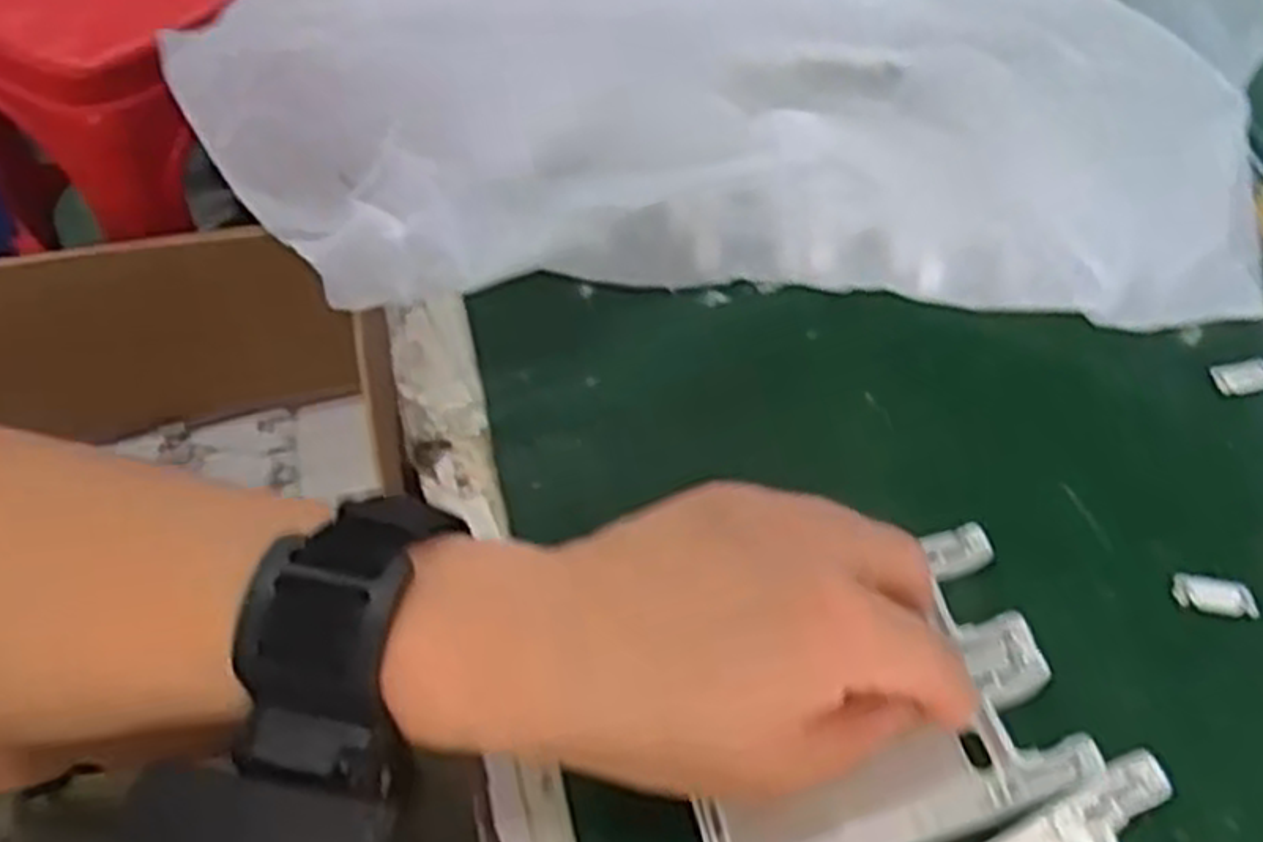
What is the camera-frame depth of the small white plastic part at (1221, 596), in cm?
34.2
